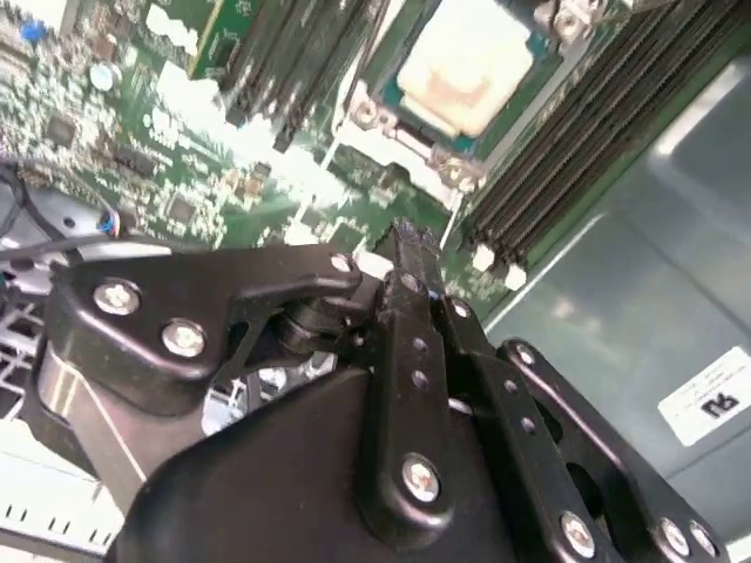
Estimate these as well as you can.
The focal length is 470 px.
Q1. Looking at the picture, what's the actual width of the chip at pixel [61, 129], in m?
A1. Looks like 0.012 m.

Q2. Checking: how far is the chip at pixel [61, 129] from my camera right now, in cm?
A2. Its depth is about 19.9 cm.

